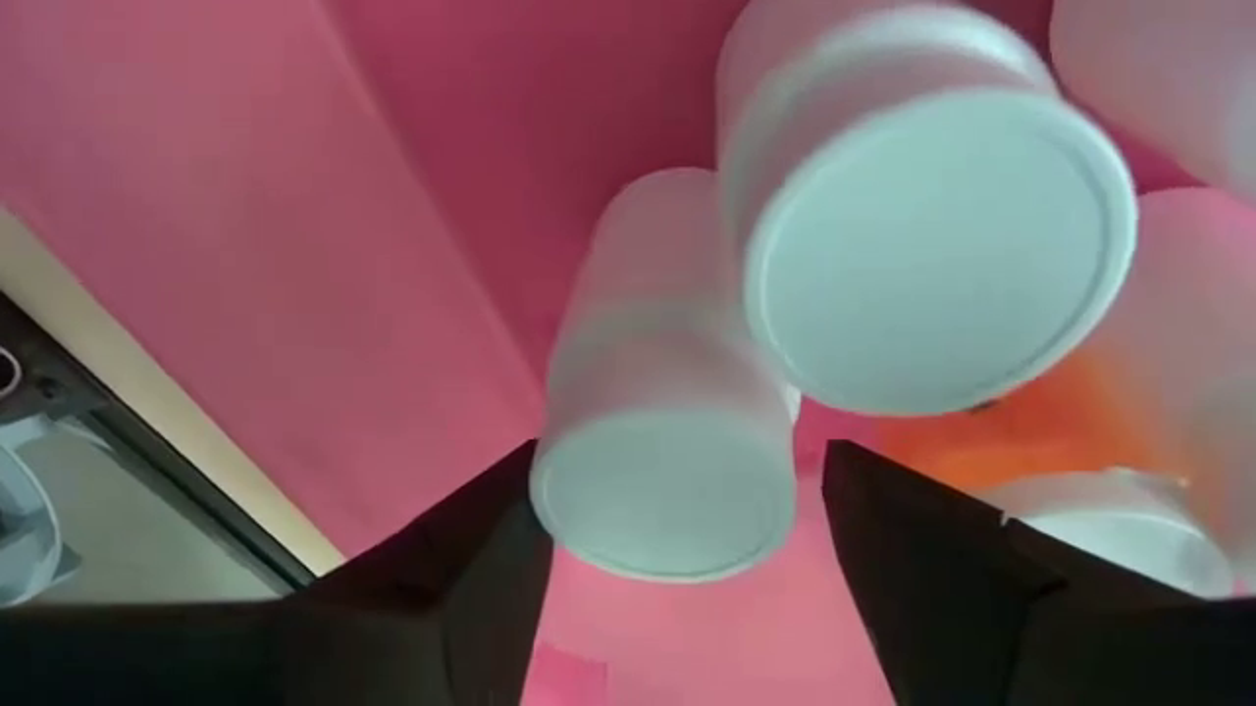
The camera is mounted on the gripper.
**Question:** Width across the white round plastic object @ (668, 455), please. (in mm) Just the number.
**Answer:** 32

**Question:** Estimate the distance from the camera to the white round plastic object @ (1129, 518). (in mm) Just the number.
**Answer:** 84

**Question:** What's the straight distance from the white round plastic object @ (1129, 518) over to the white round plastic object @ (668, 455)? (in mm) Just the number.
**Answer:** 63

